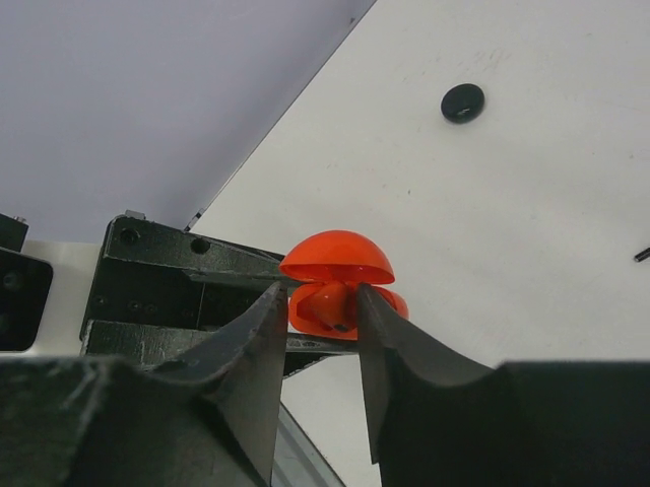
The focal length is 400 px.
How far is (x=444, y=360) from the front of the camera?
0.078m

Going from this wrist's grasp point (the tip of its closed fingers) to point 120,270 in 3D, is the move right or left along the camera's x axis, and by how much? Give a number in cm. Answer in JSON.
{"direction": "left", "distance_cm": 9.8}

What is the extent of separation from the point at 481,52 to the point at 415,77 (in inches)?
3.38

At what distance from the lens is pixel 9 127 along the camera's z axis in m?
0.505

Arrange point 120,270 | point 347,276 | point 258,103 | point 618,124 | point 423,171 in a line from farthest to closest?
point 258,103 > point 423,171 > point 618,124 > point 120,270 > point 347,276

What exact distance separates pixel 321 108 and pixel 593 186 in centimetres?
38.5

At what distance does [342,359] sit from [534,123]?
0.322 metres

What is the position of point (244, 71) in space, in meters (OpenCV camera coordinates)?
(-0.139, -0.295, 0.663)

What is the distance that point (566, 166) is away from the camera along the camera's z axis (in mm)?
380

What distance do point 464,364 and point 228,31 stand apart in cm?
67.3

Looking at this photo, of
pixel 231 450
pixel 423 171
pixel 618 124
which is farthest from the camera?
pixel 423 171

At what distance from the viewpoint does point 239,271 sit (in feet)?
0.598

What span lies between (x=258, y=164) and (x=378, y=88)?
0.700ft

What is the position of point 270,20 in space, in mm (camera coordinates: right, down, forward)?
(-93, -374, 649)

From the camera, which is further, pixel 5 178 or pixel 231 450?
pixel 5 178

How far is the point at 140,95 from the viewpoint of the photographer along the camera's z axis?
582 millimetres

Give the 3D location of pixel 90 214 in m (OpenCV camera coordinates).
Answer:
(-0.372, -0.050, 0.619)

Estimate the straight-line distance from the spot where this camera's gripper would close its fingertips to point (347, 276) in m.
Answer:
0.012

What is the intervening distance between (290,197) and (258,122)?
0.815ft

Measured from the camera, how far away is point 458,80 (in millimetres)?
493

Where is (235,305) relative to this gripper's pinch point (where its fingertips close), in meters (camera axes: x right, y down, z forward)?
(-0.048, 0.015, 0.066)

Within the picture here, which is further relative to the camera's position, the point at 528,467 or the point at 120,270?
the point at 120,270

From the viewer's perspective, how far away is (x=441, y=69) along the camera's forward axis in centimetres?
51.5

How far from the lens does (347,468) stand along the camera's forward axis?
36.2 centimetres

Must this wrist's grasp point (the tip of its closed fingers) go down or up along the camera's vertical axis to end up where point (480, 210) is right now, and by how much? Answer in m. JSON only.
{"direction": "up", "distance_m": 0.054}

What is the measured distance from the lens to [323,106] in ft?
1.981
